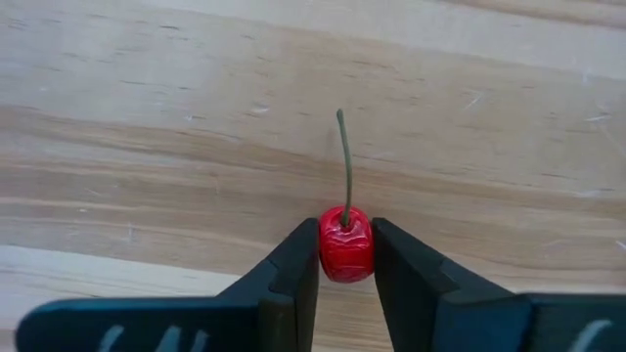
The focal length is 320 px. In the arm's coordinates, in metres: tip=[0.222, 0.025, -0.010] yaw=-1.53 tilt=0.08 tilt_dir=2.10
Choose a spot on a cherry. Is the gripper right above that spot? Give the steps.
Cherry: at (344, 245)
Where the gripper would land: (347, 231)
Gap right in the picture: about -0.001 m
Gap up in the picture: about 0.002 m
Picture right, in the arm's axes = (cos(yaw), sin(yaw)) = (cos(-1.53), sin(-1.53)) = (0.041, -0.999)
Picture up, in the arm's axes = (-sin(yaw), cos(yaw)) = (0.999, 0.041)
Move = gap right * picture right + gap up * picture up = -0.001 * (0.041, -0.999) + 0.002 * (0.999, 0.041) = (0.002, 0.001) m
New position = tip + move = (0.222, 0.025) + (0.002, 0.001) = (0.224, 0.026) m
Distance to move = sqrt(0.002^2 + 0.001^2) = 0.002 m
Lined up (within 0.02 m)? 0.002 < 0.02, so yes
